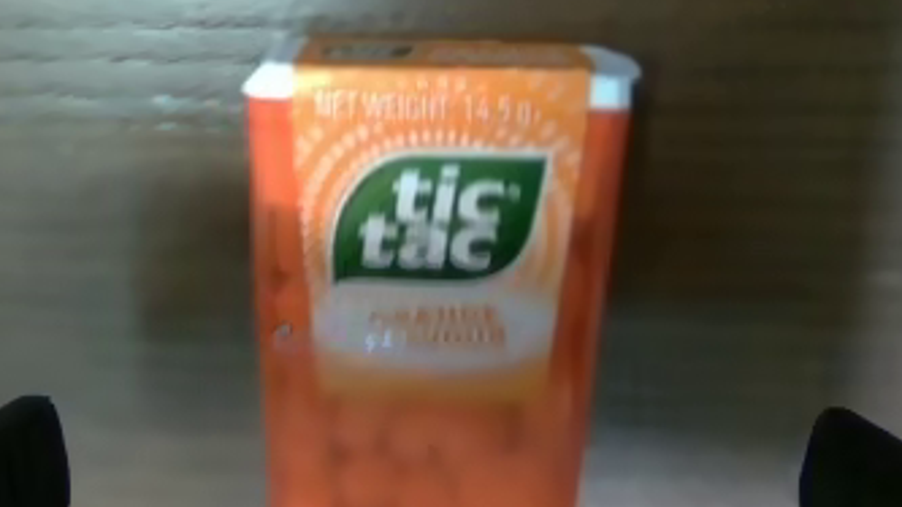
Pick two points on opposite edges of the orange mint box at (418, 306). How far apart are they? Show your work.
Real span: about 3.6 cm
Opposite edges: (254, 304), (598, 310)
Span in the image = sqrt((598 - 254)^2 + (310 - 304)^2) = 344 px
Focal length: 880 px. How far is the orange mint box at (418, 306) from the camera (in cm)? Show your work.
Distance from the camera = focal length * real span / span in the image = 880 * 3.6 / 344 = 9.2 cm
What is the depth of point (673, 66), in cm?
9.7
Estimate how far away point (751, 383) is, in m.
0.109
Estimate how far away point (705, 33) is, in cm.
9.6
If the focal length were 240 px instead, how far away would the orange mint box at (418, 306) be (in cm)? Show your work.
Distance from the camera = focal length * real span / span in the image = 240 * 3.6 / 344 = 2.5 cm
